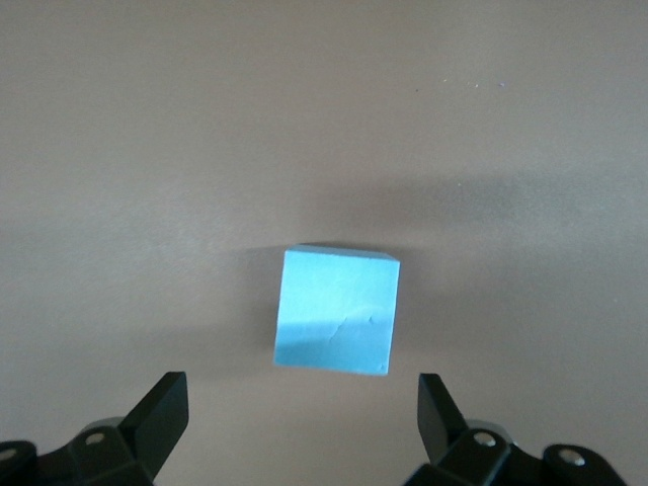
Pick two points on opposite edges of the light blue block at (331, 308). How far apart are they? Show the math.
Physical size ≈ 5.9 cm
Edges: (280, 303), (394, 315)
Apparent size = √((394 − 280)² + (315 − 303)²) = 115 px
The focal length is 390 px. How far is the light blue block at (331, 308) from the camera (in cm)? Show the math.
Depth = focal length × physical size / apparent size = 390 × 5.9 / 115 = 20.0 cm
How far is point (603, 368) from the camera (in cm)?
26.4
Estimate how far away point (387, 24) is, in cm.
25.0
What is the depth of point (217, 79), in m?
0.252
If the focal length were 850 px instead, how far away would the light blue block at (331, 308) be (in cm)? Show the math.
Depth = focal length × physical size / apparent size = 850 × 5.9 / 115 = 43.6 cm
